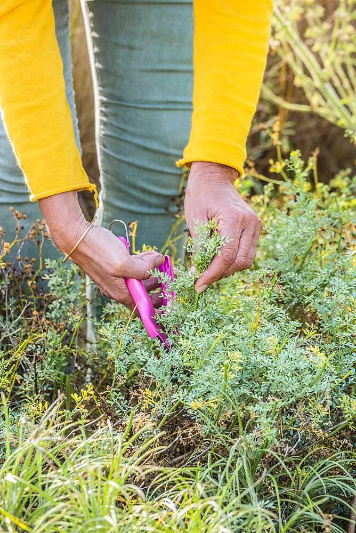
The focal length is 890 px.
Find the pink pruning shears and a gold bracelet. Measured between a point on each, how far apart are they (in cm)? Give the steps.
Pink pruning shears: pixel (144, 295), depth: about 102.0 cm
Gold bracelet: pixel (80, 240), depth: about 101.6 cm
Gap across the image: about 9.6 cm
Depth gap = 102.0 - 101.6 = 0.4 cm
Distance = sqrt(gap across the image^2 + depth gap^2) = sqrt(9.6^2 + 0.4^2) = 9.6 cm
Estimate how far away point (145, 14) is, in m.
1.24
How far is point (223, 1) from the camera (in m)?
1.08
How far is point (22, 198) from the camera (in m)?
1.22
